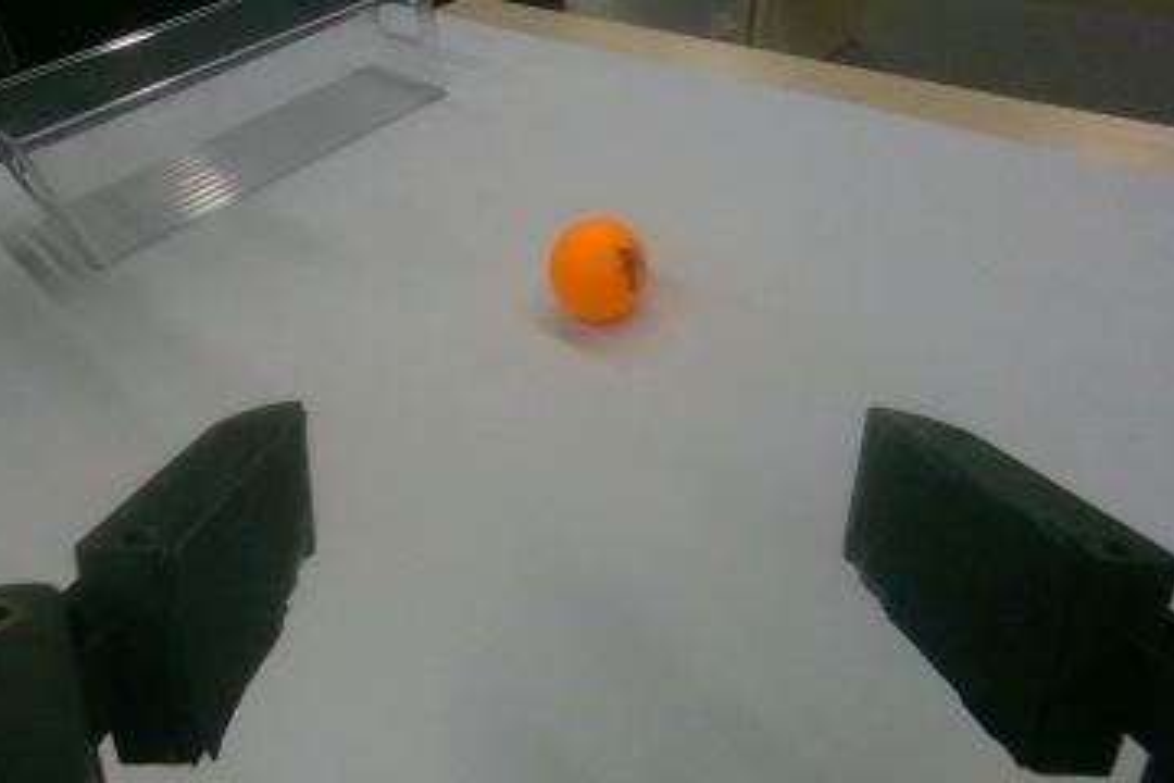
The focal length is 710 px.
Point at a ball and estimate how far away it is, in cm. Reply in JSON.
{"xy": [601, 269], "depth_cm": 27.3}
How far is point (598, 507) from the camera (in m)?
0.24
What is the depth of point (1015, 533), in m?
0.07
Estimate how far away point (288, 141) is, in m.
0.42
